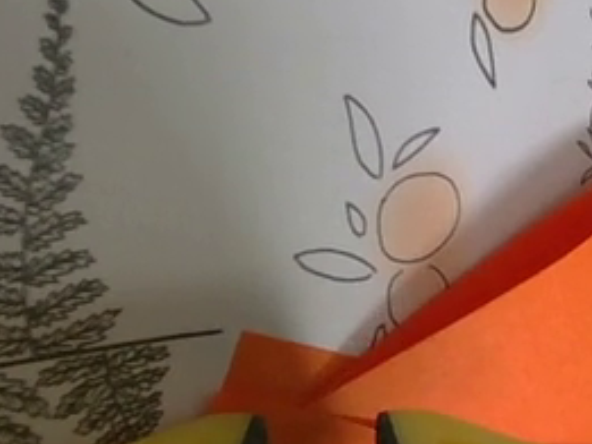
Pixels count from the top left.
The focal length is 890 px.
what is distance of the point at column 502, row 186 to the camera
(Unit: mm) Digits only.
113
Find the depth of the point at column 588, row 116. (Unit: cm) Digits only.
12.0
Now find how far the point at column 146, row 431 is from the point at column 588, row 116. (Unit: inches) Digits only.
2.8
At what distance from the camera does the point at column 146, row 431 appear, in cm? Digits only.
9.2
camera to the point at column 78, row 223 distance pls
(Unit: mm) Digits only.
84
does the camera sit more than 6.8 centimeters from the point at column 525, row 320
Yep.
